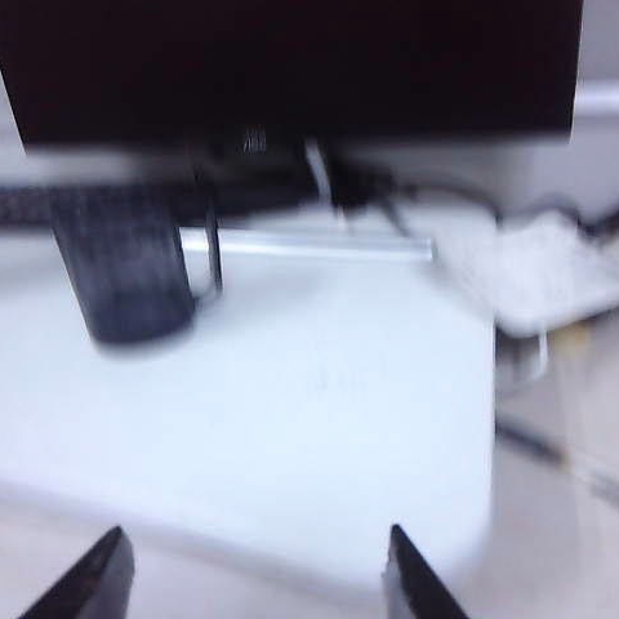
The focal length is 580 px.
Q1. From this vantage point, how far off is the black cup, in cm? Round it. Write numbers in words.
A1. thirty-six centimetres

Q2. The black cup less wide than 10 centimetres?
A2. yes

